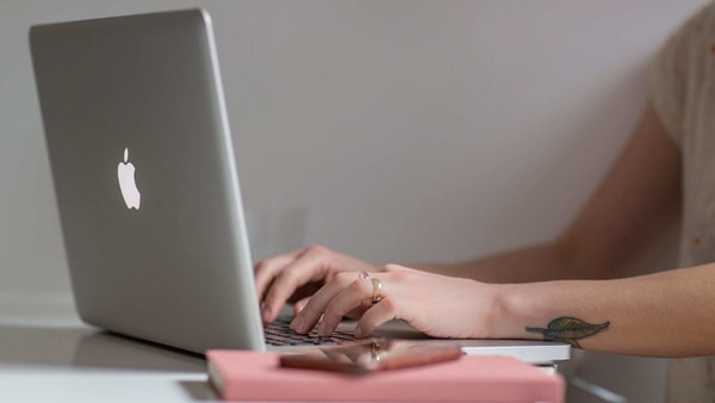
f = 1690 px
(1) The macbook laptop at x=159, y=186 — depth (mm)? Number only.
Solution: 1372
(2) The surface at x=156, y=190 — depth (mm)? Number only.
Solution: 1377
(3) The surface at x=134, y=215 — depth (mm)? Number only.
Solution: 1432
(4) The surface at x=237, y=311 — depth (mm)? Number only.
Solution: 1314
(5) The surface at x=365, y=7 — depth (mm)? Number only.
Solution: 1916
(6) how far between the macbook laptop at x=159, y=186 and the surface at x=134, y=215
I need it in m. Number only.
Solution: 0.071
